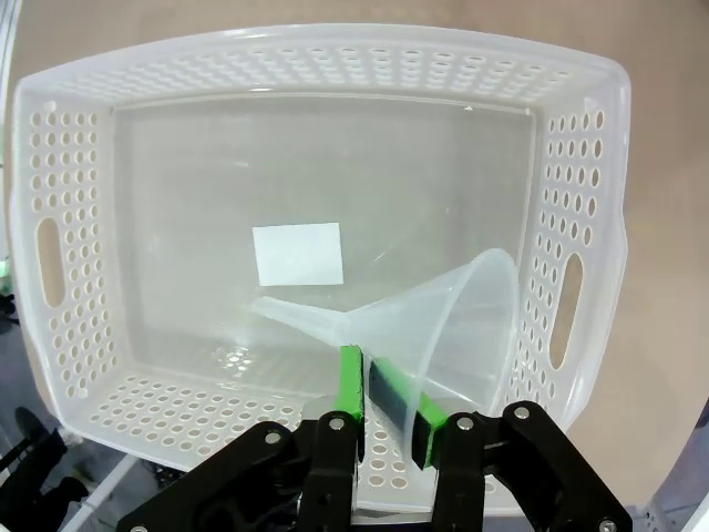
From the viewpoint of the camera, is the white label to the right or left of the basket near (439, 146)?
a. left
b. right
a

Is the white label too wide for fingers limited to a 2 centimeters opening?
a. Yes
b. No
a

To put the basket near (439, 146) at the white label, which way in the frame must it move? Pick up or down.
a. down
b. up
a

